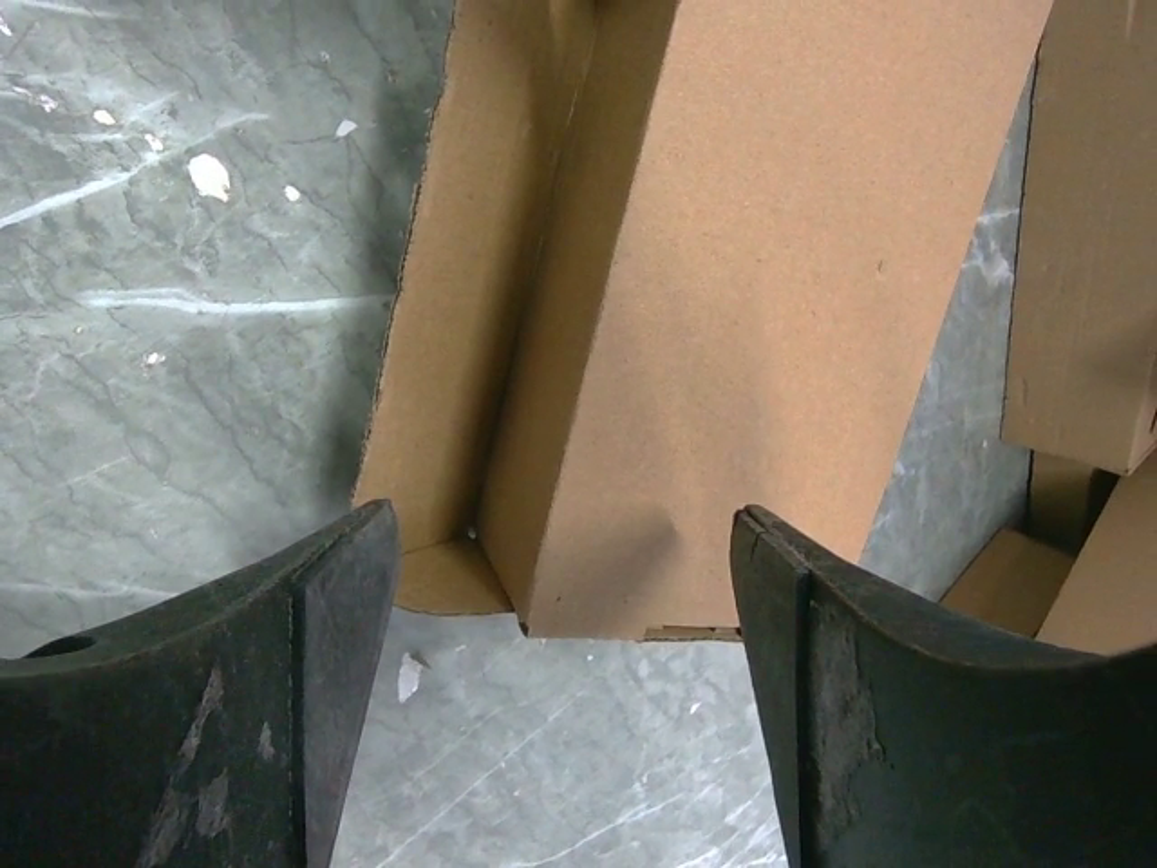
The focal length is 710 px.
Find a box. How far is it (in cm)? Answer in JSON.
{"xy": [693, 212], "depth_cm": 14.2}
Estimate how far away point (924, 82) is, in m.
0.155
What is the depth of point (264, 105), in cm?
13.8
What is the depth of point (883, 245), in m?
0.164
